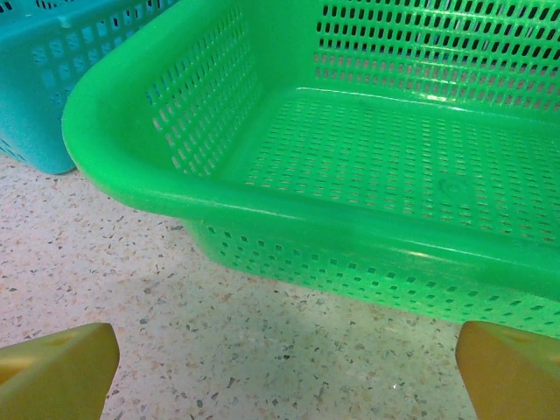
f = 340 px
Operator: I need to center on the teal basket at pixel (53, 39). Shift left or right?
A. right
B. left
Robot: B. left
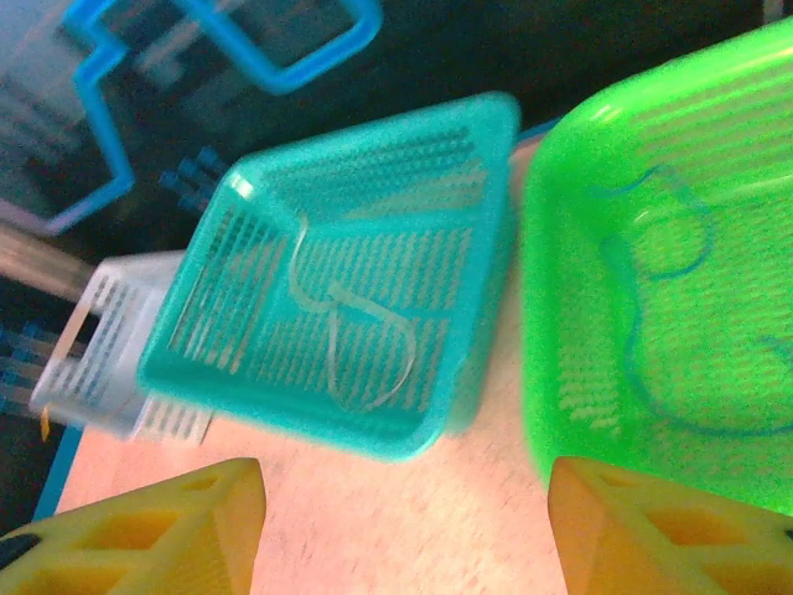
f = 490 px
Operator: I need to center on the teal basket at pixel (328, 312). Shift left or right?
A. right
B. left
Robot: B. left
